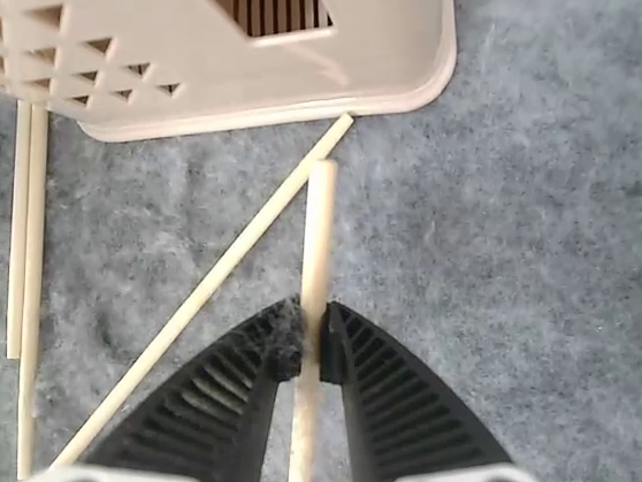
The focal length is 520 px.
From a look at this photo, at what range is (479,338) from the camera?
0.163 m

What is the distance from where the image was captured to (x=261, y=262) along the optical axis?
18.6 cm

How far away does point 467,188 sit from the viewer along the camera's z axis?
16.6 centimetres

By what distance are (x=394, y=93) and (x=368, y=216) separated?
41 millimetres

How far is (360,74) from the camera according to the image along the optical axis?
0.155 meters

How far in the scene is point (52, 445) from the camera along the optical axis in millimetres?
211

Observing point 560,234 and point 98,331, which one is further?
point 98,331

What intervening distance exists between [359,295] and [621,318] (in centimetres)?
7.8

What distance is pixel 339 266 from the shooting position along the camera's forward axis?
0.177 metres

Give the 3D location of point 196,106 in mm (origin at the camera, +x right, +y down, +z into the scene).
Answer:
(-43, -46, 180)

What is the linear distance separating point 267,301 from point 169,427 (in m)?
0.095

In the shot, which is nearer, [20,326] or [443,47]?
[443,47]

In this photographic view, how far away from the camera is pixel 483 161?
0.165 metres

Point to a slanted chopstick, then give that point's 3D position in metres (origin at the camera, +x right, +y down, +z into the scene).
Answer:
[211,285], at (-0.040, 0.016, 0.190)

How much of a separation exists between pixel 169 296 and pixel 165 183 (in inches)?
1.67

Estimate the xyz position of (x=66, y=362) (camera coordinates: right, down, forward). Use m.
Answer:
(-0.100, 0.048, 0.210)

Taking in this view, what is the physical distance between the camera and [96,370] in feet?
0.673
